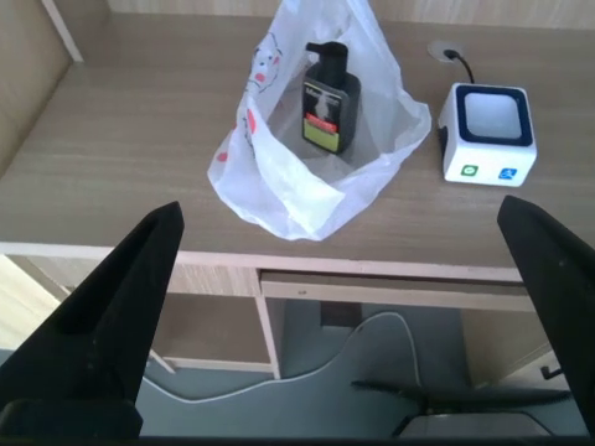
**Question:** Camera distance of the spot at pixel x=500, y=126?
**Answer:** I'd say 47.2 centimetres.

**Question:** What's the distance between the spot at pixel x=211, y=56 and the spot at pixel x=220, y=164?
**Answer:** Estimated: 26.7 centimetres.

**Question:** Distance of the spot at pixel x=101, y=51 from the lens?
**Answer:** Looks like 64.5 centimetres.

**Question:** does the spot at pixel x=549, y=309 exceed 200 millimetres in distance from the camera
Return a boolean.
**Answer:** false

